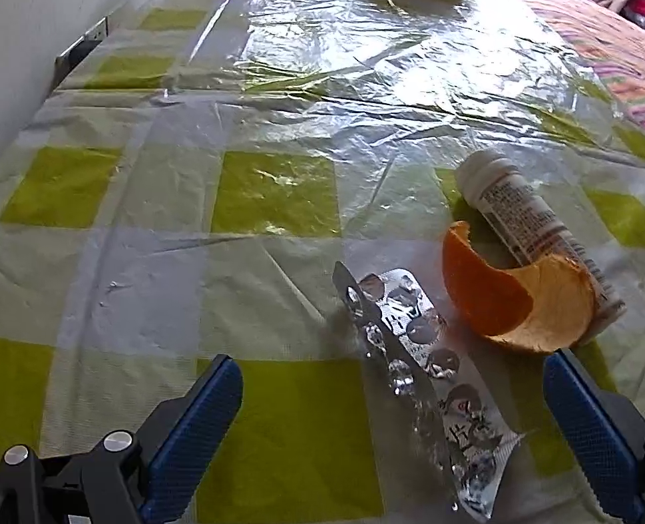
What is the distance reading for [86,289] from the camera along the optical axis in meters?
0.140

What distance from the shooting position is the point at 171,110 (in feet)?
0.709

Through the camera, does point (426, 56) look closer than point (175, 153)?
No

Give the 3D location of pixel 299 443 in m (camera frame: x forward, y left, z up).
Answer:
(0.119, 0.009, -0.056)

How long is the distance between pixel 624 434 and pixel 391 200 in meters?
0.151

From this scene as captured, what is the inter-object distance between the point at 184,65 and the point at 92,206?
139mm

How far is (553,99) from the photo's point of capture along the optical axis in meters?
0.315

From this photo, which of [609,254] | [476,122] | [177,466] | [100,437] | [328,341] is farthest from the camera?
[476,122]

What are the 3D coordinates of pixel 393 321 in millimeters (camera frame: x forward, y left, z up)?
(138, -24, -21)

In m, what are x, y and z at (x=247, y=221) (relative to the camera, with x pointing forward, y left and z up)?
(0.173, 0.032, 0.017)

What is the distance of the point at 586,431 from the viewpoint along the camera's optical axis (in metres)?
0.074

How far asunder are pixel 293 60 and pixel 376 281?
202 millimetres

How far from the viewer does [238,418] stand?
0.399 ft

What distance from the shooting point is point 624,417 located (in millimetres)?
67

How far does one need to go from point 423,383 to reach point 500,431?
0.098 ft

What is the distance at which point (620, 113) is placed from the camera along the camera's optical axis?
339mm

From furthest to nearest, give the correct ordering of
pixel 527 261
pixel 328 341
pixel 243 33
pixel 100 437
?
1. pixel 243 33
2. pixel 527 261
3. pixel 328 341
4. pixel 100 437

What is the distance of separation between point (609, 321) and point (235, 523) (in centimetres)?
15.4

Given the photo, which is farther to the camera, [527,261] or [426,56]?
[426,56]

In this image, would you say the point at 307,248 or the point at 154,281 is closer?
the point at 154,281

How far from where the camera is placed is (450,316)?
0.508 feet

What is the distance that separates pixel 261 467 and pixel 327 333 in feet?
0.175

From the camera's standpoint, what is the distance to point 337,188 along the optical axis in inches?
7.62
